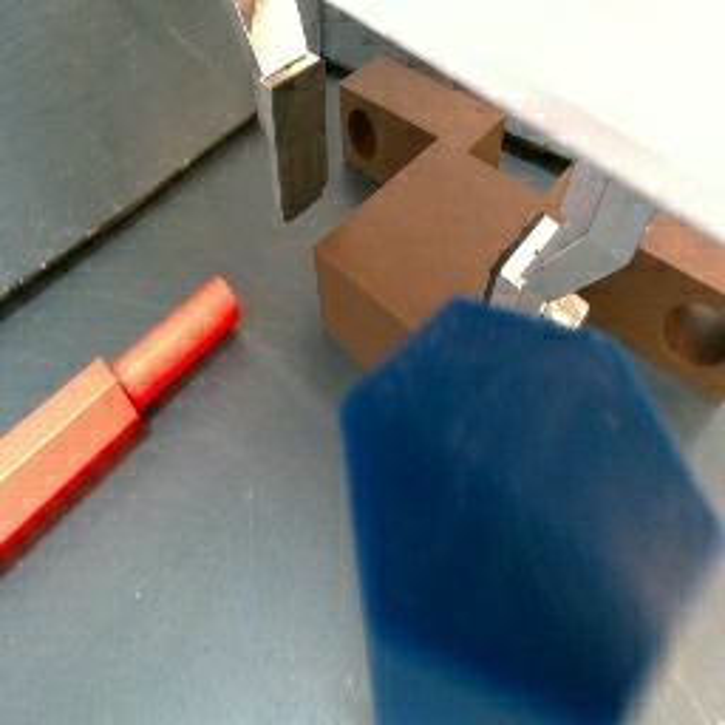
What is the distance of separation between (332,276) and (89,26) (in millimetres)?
161

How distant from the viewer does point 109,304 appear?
0.615 ft

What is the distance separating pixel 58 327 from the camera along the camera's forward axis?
182 millimetres

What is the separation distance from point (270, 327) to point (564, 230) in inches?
4.32

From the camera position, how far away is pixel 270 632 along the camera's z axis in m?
0.119

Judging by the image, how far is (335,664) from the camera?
0.114 meters

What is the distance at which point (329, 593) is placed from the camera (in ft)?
0.405

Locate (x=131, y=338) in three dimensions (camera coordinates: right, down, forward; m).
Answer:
(-0.089, -0.008, 0.177)

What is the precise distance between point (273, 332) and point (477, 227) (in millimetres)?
81

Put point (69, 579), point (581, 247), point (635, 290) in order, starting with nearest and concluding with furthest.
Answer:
1. point (581, 247)
2. point (69, 579)
3. point (635, 290)

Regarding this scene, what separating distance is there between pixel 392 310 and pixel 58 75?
0.178 meters

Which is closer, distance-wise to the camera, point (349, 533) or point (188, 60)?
point (349, 533)

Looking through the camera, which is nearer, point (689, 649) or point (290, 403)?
point (689, 649)

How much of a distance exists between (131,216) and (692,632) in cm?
24.8

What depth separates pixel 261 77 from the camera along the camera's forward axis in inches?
6.02

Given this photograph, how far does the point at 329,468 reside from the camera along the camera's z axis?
0.470 feet

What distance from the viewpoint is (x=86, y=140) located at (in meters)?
0.202

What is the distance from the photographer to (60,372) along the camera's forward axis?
0.557ft

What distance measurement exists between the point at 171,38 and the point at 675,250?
0.772 ft

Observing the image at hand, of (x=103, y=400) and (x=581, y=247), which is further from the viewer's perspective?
(x=103, y=400)

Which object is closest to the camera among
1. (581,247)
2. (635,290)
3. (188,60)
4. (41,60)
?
(581,247)

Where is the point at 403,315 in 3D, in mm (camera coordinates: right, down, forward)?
(15, -11, 133)

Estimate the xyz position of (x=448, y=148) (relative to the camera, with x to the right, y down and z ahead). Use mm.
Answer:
(38, -65, 176)
